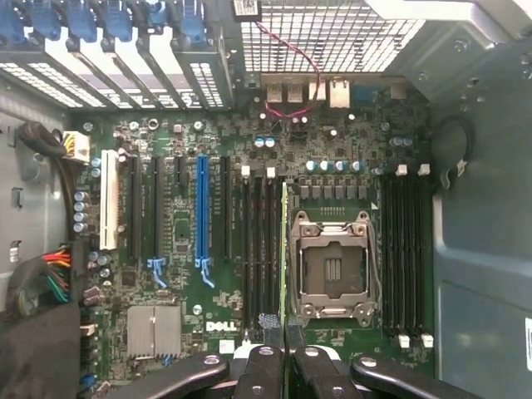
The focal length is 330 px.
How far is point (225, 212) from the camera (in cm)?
28.6
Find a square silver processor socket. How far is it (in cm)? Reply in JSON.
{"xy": [332, 265], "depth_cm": 29.0}
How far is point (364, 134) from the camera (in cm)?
29.7
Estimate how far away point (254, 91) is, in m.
0.287
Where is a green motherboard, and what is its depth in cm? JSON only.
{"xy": [179, 220], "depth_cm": 29.2}
